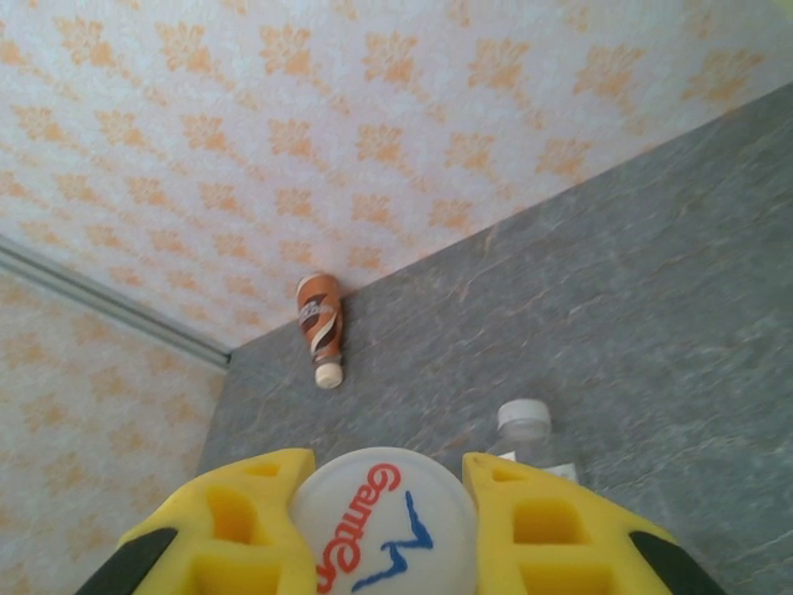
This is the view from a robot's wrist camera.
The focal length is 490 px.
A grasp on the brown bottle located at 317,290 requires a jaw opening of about 1.9 inches.
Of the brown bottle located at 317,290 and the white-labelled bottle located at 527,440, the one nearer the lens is the white-labelled bottle.
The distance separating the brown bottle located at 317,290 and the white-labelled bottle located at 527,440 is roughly 15.1 inches.
